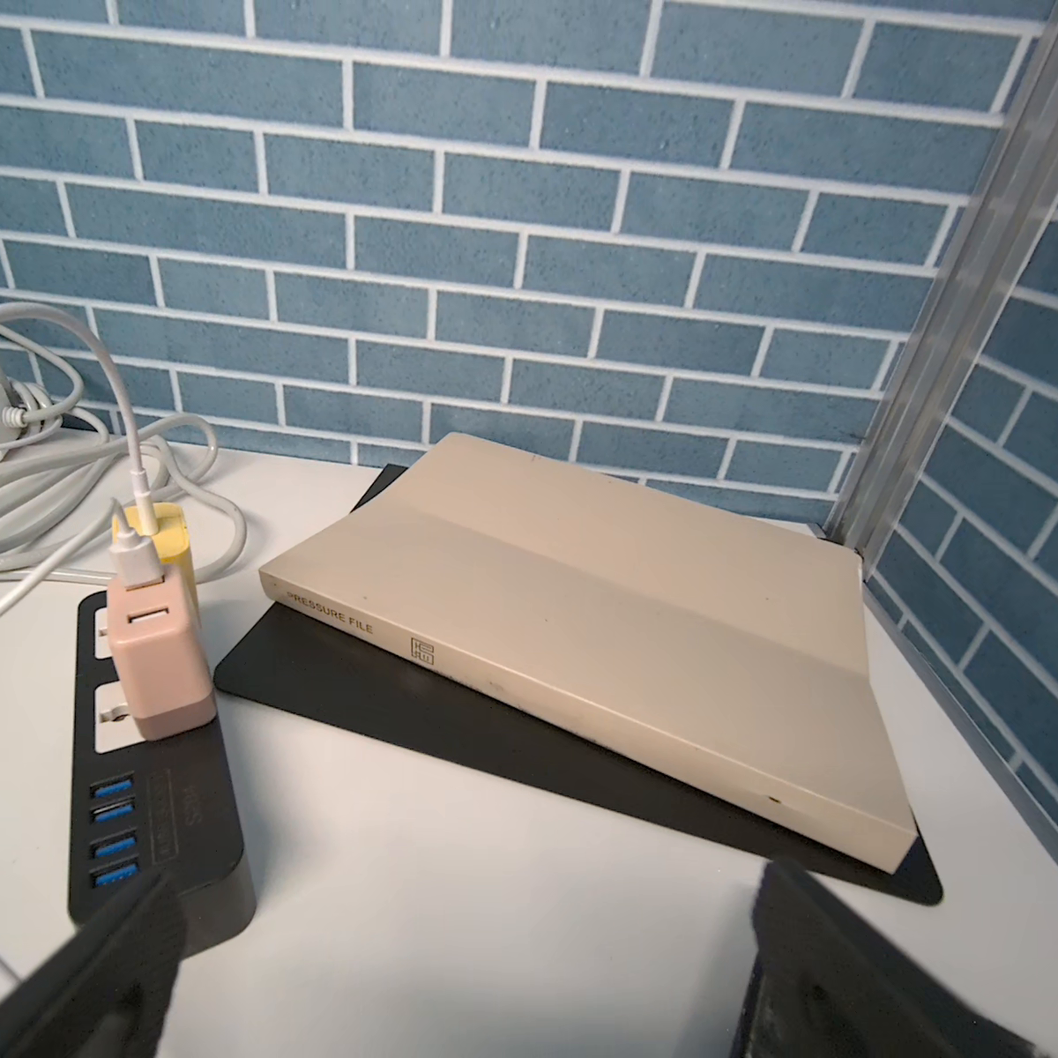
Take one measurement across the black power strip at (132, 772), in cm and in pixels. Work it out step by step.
Physical size ≈ 5.4 cm
Opposite edges: (72, 770), (230, 776)
Size in the image = sqrt((230 - 72)^2 + (776 - 770)^2) = 158 px
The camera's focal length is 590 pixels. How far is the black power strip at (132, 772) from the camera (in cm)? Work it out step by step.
Depth = focal length * physical size / size in the image = 590 * 5.4 / 158 = 20.2 cm
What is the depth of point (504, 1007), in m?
0.186
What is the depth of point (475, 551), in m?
0.362
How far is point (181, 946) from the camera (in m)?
0.094
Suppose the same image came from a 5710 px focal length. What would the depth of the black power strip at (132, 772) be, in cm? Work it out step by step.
Depth = focal length * physical size / size in the image = 5710 * 5.4 / 158 = 195.2 cm
